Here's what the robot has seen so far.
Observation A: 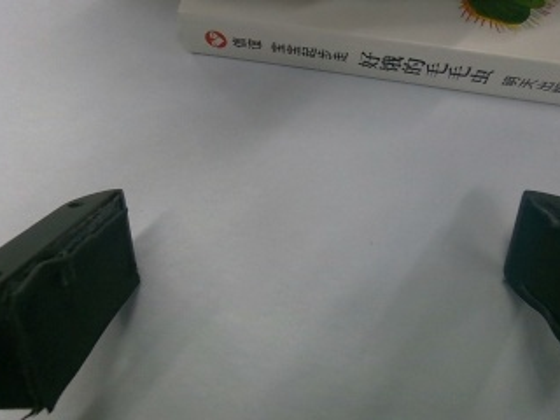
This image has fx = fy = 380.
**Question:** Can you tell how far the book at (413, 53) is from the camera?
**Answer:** Somewhere near 11.2 cm.

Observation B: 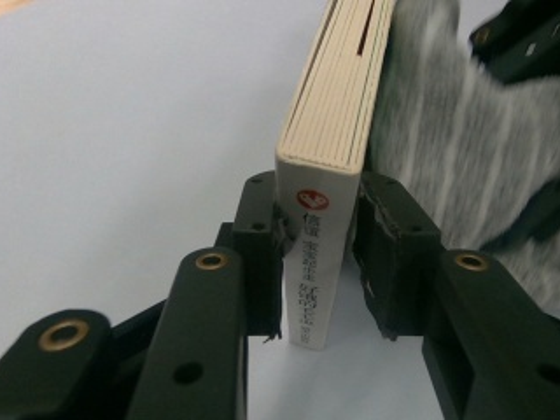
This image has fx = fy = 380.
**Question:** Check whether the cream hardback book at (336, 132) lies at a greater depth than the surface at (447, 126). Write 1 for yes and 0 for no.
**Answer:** 0

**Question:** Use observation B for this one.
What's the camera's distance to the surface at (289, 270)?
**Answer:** I'd say 10.9 cm.

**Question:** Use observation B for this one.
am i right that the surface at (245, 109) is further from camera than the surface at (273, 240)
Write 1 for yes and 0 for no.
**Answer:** 1

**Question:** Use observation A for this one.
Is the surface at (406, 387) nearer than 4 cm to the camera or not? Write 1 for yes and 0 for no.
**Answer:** 0

